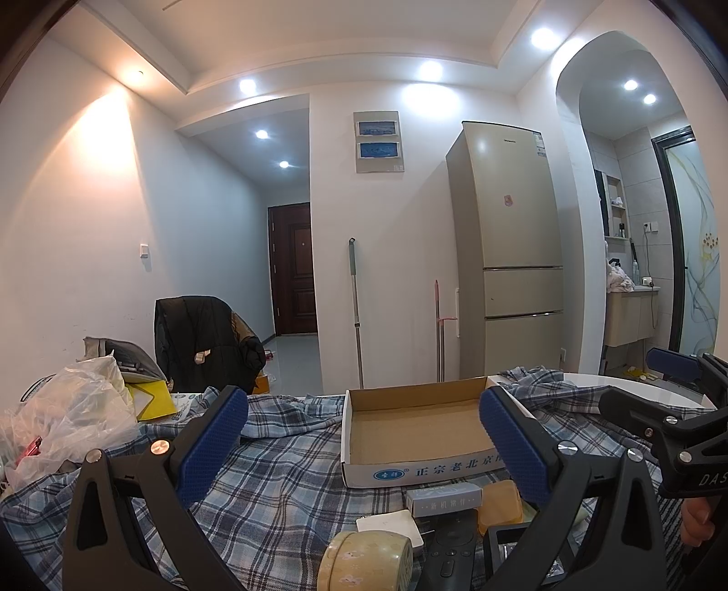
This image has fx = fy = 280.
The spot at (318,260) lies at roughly 5.9 ft from the camera.
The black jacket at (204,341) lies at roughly 4.4 ft from the camera.
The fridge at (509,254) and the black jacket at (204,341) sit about 5.5 ft from each other.
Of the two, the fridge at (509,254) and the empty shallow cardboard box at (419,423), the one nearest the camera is the empty shallow cardboard box.
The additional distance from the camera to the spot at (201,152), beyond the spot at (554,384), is 6.0 ft.
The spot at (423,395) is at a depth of 1.4 ft.
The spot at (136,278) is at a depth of 4.8 ft.
